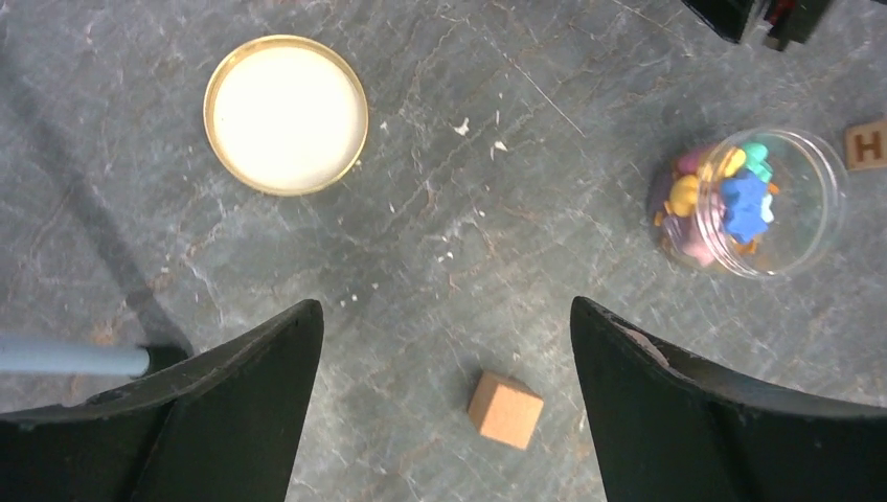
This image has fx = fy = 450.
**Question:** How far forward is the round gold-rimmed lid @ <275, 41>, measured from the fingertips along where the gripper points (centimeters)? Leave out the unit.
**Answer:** 16.4

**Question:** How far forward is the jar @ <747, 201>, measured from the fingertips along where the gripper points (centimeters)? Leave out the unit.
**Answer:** 9.2

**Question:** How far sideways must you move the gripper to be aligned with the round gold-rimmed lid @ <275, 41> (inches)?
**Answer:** left 3.6

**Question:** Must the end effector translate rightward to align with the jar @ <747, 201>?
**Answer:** yes

